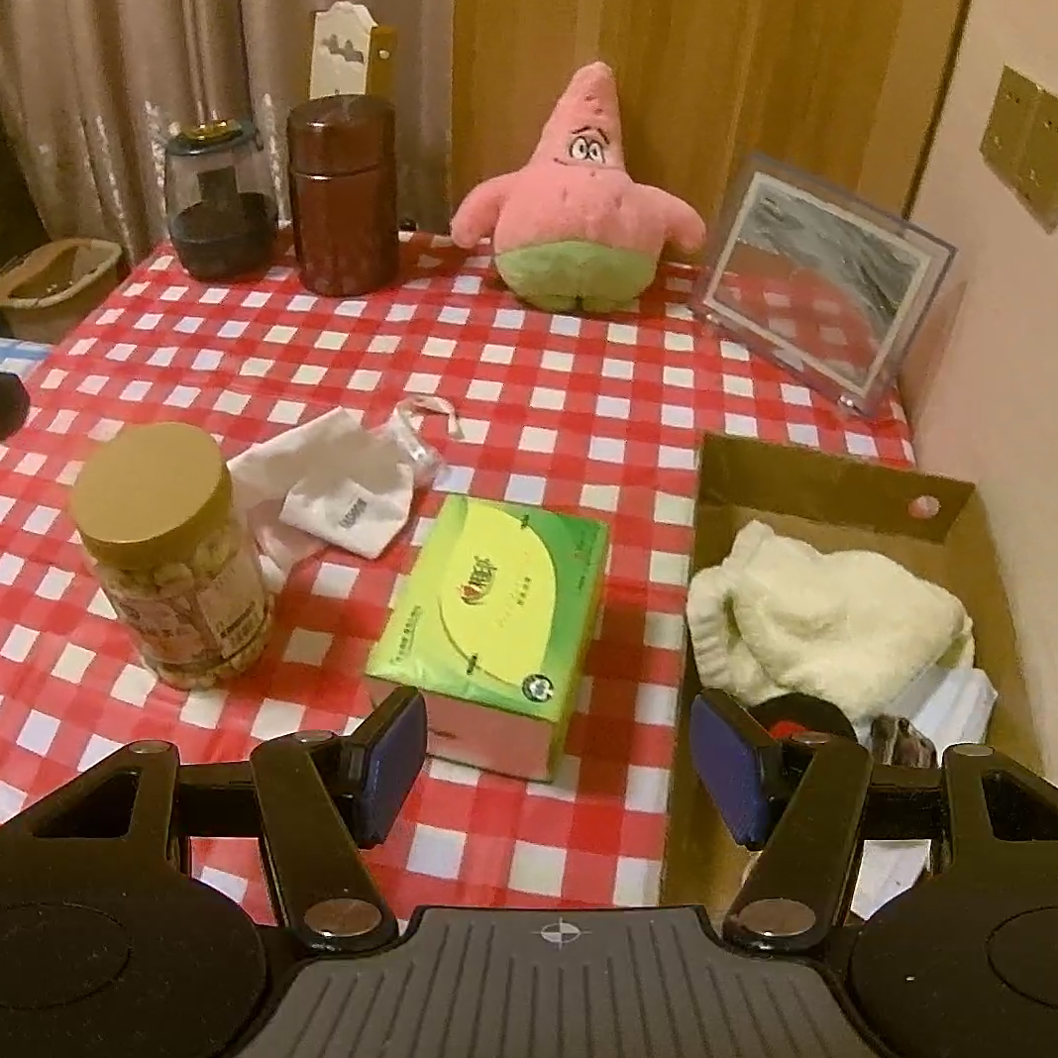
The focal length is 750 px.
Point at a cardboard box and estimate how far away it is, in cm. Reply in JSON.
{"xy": [818, 486], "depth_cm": 50.6}
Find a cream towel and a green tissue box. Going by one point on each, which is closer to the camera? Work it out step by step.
Cream towel: at (828, 625), depth ≈ 40.1 cm
Green tissue box: at (496, 605), depth ≈ 36.1 cm
Compare the depths: 36.1 < 40.1
Answer: green tissue box
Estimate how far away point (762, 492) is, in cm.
51.8
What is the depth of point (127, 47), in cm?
137.7
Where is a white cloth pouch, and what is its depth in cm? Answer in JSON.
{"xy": [333, 491], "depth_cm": 48.7}
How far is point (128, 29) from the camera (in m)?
1.334
